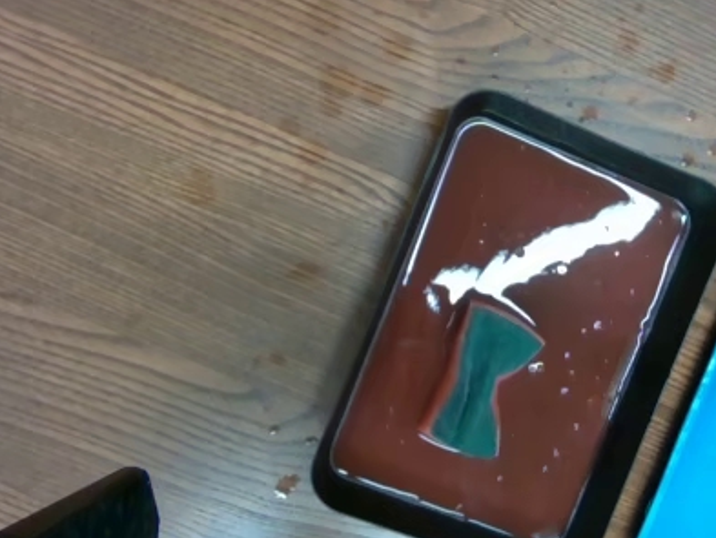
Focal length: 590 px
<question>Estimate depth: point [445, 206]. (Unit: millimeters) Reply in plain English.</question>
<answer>Looking through the camera, point [445, 206] is about 385 mm away.</answer>
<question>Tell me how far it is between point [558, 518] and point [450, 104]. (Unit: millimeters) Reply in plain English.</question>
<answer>Going straight from point [558, 518] to point [450, 104] covers 288 mm.</answer>
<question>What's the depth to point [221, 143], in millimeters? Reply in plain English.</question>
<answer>Point [221, 143] has a depth from the camera of 398 mm.</answer>
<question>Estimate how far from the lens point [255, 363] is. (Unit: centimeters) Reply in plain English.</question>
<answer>Seen from the camera, point [255, 363] lies at a depth of 39.9 cm.</answer>
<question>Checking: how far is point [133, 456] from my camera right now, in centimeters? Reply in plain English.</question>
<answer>Point [133, 456] is at a depth of 40.5 cm.</answer>
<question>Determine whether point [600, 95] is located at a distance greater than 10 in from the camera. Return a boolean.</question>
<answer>True</answer>
